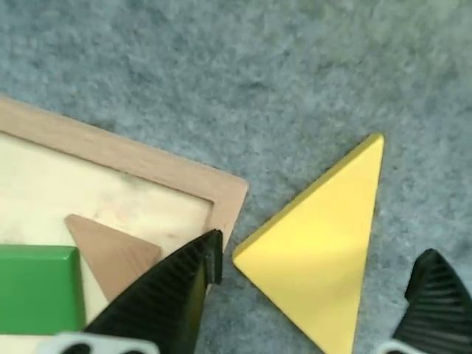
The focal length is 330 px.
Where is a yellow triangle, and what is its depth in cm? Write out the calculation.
Location: (304, 258)
Opposite edges: (259, 229), (367, 246)
Size in pixels = √((367 - 259)² + (246 - 229)²) = 109 px
Physical size ≈ 3.9 cm
Distance from the camera = focal length × physical size / size in pixels = 330 × 3.9 / 109 = 11.8 cm
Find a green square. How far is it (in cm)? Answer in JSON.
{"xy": [41, 294], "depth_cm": 12.4}
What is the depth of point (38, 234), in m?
0.127
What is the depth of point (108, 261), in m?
0.121
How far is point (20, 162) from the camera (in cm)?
11.9
